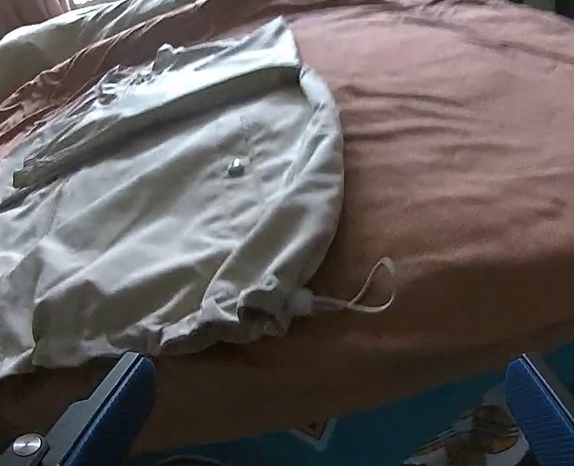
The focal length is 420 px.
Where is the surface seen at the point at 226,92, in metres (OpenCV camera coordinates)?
(-0.065, -0.148, 0.432)

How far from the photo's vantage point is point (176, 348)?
0.224 meters

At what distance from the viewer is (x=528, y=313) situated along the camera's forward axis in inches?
8.60

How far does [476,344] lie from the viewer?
221 millimetres

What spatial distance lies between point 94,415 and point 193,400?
170 mm

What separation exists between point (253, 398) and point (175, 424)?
0.186ft

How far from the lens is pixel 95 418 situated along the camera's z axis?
0.262 ft

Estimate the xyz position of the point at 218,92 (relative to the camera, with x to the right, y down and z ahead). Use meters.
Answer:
(-0.074, -0.148, 0.432)

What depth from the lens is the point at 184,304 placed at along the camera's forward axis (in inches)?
9.46

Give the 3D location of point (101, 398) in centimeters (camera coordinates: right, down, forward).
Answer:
(-4.4, 3.8, 8.7)

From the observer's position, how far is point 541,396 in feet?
0.268

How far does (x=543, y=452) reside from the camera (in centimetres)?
7.7

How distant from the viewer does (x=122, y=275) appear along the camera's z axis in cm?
26.0

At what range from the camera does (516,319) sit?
0.219m
